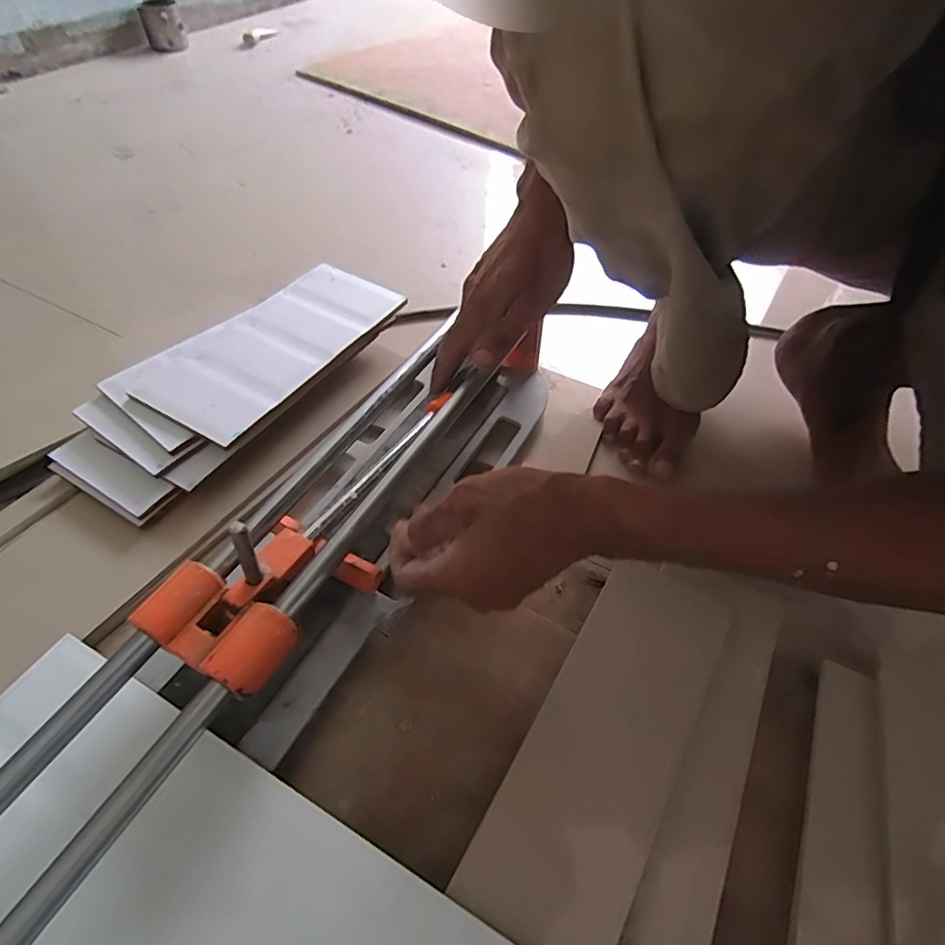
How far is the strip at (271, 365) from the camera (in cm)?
51.1
